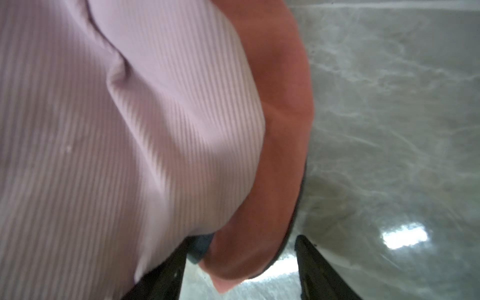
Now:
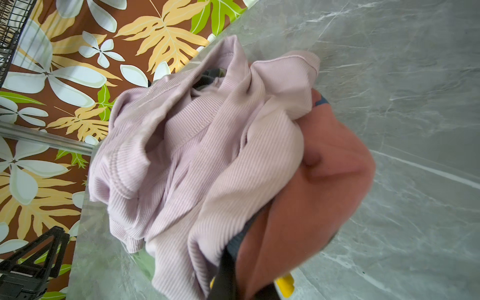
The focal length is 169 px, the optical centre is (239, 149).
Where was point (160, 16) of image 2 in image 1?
out of view
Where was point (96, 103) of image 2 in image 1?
out of view
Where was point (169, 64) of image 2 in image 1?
out of view
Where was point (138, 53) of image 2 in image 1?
out of view
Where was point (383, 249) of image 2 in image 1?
[346, 199]
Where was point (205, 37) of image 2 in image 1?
out of view
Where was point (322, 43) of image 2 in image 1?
out of view
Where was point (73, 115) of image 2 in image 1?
out of view
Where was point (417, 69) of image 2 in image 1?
out of view
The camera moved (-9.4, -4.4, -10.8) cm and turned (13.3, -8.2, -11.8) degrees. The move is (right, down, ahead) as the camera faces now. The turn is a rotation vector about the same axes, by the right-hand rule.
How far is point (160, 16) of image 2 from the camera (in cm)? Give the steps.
In image 1: out of view, so can't triangulate
Depth ≈ 42.1 cm
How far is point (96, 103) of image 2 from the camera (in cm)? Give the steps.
In image 1: out of view, so can't triangulate
Depth ≈ 60.1 cm
